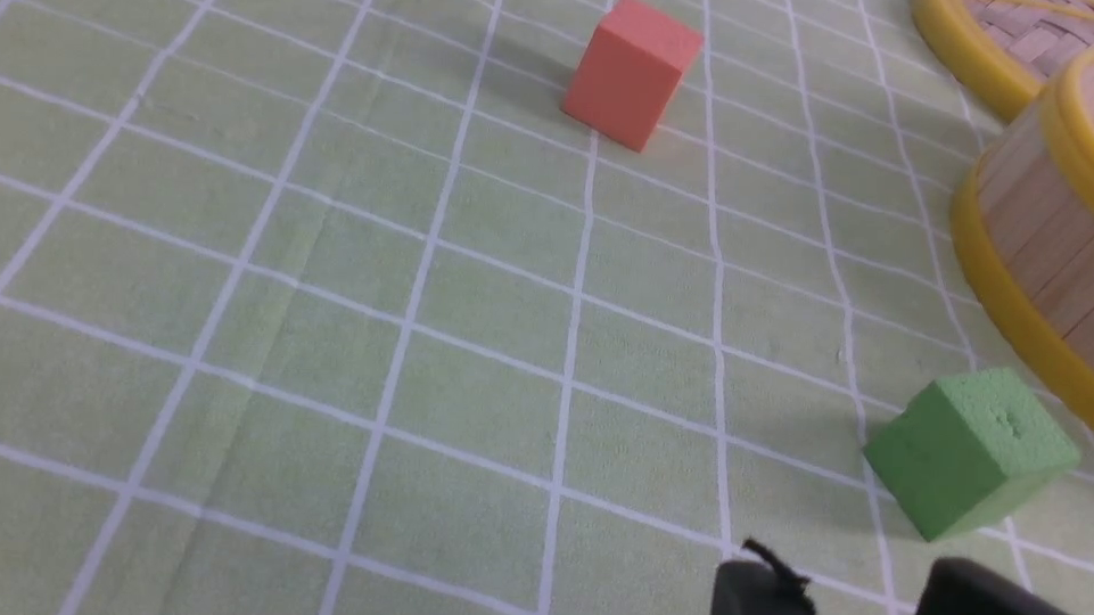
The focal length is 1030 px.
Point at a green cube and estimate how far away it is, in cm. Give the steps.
Location: (970, 452)
Edge pixels: (897, 503), (1037, 399)
Apparent span = √((1037 - 897)² + (503 - 399)²) = 174 px
Physical span ≈ 4.8 cm
Distance = focal length × physical span / apparent span = 1030 × 4.8 / 174 = 28.4 cm
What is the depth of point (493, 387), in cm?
27.6
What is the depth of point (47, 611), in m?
0.196
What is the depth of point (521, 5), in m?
0.434
